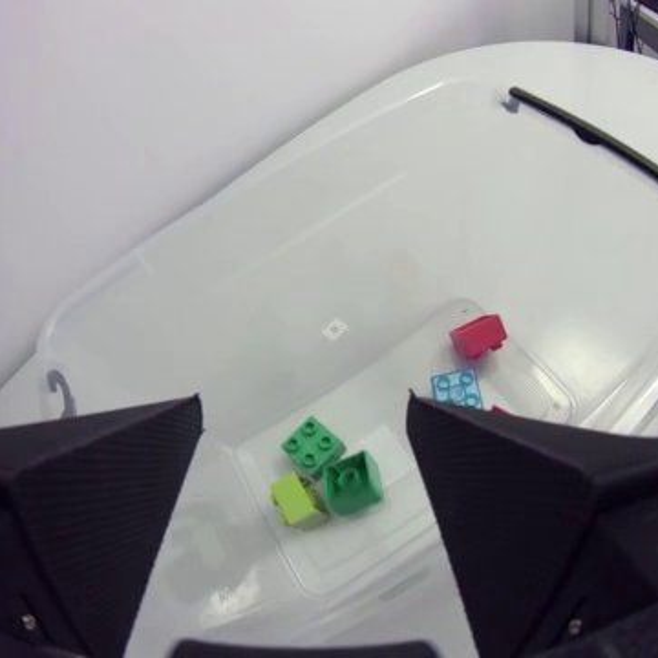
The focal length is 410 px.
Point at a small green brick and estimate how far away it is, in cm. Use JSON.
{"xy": [313, 446], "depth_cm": 26.7}
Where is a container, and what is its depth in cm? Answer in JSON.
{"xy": [435, 212], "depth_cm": 25.2}
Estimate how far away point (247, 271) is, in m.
0.218
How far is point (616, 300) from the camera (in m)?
0.276
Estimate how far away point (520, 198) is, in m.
0.368
